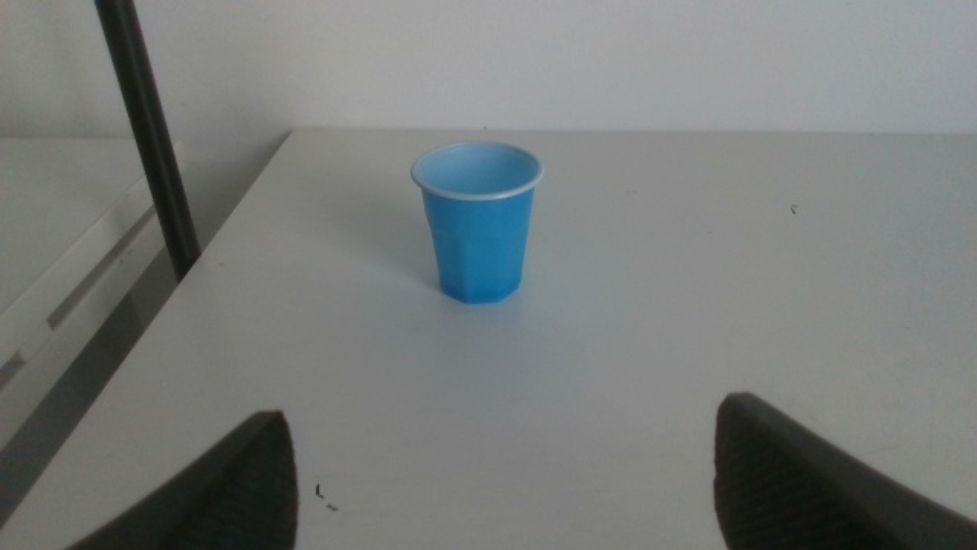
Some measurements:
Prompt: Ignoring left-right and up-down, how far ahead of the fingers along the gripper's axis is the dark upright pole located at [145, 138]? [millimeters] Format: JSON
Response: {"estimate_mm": 314}

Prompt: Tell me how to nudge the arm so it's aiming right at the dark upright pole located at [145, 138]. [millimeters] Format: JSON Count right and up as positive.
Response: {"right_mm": -206, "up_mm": 1}

